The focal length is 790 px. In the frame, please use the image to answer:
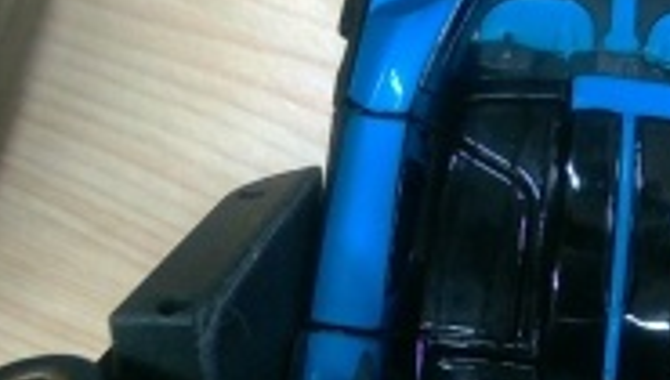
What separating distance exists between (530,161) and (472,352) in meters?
0.021

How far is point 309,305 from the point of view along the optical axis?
8.4cm

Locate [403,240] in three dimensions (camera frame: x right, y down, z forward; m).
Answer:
(0.007, 0.005, 0.083)

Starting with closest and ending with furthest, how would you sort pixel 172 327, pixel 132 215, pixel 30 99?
pixel 172 327 < pixel 132 215 < pixel 30 99

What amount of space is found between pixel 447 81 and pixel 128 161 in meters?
0.180

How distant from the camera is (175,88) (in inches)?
10.11

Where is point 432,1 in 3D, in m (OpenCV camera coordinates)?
(0.011, -0.021, 0.086)

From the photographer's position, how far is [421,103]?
84mm

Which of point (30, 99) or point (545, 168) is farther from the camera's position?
point (30, 99)

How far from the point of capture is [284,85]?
251 millimetres

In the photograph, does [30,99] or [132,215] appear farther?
[30,99]

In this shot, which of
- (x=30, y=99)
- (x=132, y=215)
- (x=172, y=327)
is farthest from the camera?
(x=30, y=99)

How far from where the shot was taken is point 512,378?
77mm

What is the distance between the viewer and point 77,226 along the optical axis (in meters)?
0.244

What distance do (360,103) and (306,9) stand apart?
0.182m

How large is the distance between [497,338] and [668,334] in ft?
0.056

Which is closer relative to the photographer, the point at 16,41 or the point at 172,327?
the point at 172,327

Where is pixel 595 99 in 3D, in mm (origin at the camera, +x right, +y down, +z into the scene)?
(27, -10, 80)

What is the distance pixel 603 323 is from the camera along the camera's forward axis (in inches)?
2.90

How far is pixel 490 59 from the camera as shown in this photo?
8.5cm

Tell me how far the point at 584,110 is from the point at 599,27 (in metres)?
0.011

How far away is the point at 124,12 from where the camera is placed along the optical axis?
0.271m

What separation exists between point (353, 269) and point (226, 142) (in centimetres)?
16.9
